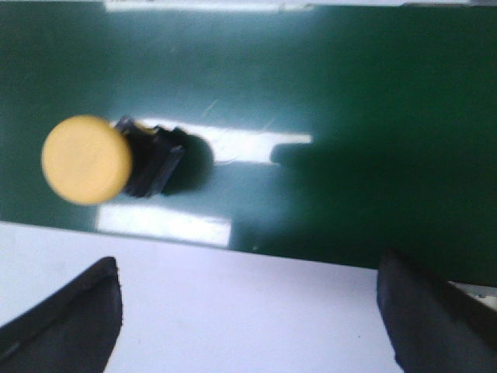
the yellow button near (87, 161) - width ... 4.1 cm
